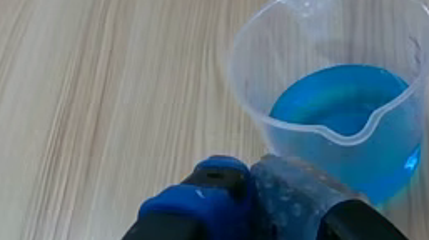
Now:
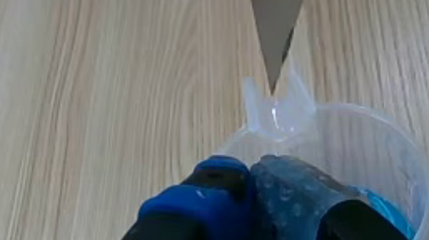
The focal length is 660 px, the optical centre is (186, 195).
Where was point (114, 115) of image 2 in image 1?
[157, 18]
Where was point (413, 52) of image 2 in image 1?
out of view
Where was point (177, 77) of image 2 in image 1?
out of view
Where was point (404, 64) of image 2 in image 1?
out of view
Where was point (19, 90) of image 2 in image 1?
out of view
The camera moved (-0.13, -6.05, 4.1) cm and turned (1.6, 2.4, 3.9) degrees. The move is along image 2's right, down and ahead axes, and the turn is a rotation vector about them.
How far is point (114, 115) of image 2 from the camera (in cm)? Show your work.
Same point in image 1: (157, 18)
Lens distortion: small
Corrected for the turn = (157, 18) rotated by (-1.6, -2.4, -3.9) degrees = (118, 40)
Disparity in y = 40 - 115 = -75 px
Pixels from centre = 40 - 195 = -155 px
Depth = (focal length * move down - pixels from centre * move ahead) / disparity = (660 * (-6.05) - (-155) * 4.1) / (-75) = (-3993 - (-635.5)) / (-75) = -3357.5 / (-75) = 44.8 cm
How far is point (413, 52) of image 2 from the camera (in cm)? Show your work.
Same point in image 1: out of view, so can't triangulate
Depth by eye ≈ 39.0 cm
